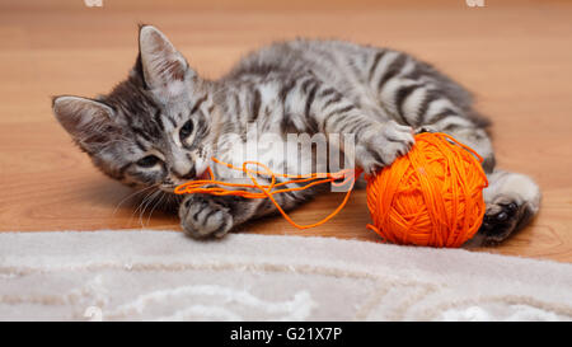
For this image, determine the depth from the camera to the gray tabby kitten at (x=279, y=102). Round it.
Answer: Maybe 45 centimetres.
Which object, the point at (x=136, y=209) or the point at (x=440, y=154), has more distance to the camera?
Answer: The point at (x=136, y=209) sits farther back.
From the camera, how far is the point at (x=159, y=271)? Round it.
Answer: Its depth is about 38 centimetres.
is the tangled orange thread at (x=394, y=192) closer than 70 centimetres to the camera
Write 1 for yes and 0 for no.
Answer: 1
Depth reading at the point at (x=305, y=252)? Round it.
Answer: 39 centimetres from the camera.
